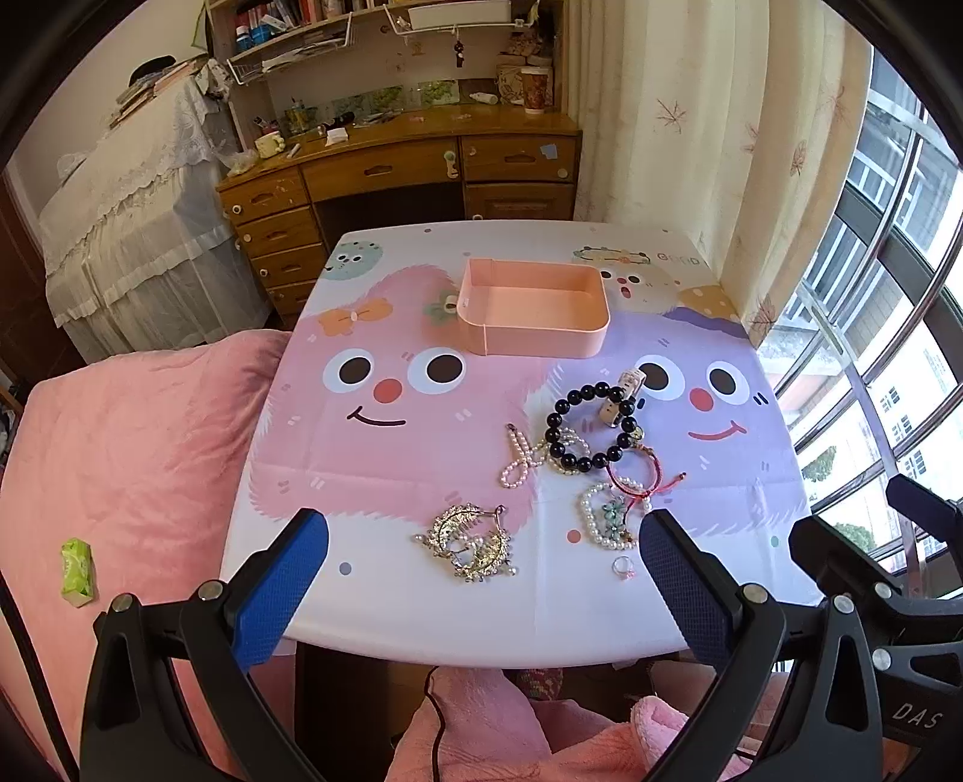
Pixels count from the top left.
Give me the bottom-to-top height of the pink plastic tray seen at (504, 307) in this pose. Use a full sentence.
The pink plastic tray seen at (504, 307) rises 4.8 cm from the tabletop.

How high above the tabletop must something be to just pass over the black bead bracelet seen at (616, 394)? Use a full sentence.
The top of the black bead bracelet seen at (616, 394) is 5.9 cm above the tabletop.

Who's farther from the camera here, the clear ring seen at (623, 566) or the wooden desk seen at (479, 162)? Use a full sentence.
In this photo, of the clear ring seen at (623, 566) and the wooden desk seen at (479, 162), the more distant one is the wooden desk.

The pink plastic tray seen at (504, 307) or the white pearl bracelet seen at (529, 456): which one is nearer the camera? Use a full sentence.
Between the white pearl bracelet seen at (529, 456) and the pink plastic tray seen at (504, 307), the nearer to the camera turns out to be the white pearl bracelet.

